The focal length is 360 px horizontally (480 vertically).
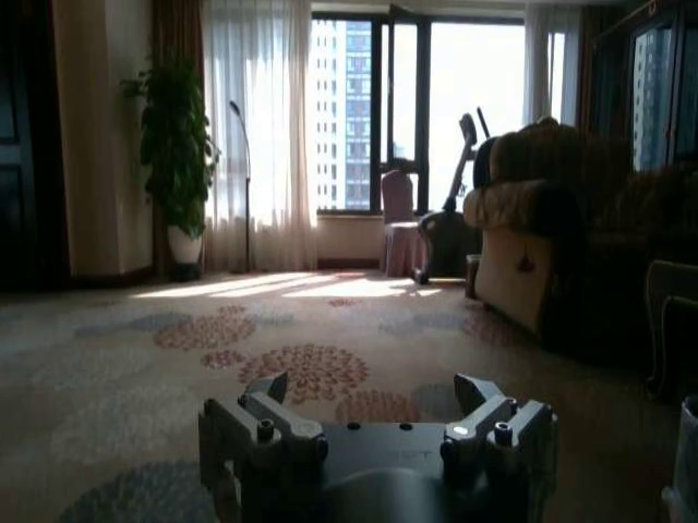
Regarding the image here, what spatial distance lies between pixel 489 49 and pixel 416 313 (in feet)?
10.453

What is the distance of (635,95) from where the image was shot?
377.7 centimetres

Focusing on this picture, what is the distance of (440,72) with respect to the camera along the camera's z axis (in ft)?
14.291

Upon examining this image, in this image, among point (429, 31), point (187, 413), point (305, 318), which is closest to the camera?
point (187, 413)

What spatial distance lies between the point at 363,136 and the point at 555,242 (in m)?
2.986

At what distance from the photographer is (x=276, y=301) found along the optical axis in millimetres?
2771

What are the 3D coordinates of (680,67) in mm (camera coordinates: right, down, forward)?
(3017, -1370, 3246)

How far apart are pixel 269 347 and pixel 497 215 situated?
4.662 feet

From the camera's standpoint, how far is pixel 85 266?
10.296 feet

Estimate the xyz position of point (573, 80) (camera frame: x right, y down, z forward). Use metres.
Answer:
(2.618, -1.651, 4.175)

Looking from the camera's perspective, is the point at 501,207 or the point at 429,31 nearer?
the point at 501,207

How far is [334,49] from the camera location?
4.255m

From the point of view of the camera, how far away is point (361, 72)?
4331mm

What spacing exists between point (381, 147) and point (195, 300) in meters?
2.653

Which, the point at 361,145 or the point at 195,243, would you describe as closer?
the point at 195,243

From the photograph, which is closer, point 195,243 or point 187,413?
point 187,413

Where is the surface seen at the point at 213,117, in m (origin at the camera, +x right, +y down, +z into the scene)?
(-1.605, -1.274, 4.049)

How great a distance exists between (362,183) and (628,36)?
3.133 metres

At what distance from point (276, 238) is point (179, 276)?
1.112 metres

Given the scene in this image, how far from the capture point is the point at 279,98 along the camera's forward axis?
4095 millimetres

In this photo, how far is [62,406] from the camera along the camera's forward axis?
4.204ft

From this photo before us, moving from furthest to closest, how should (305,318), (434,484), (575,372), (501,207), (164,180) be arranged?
(164,180) > (305,318) > (501,207) > (575,372) > (434,484)

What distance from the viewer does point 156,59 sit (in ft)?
12.387
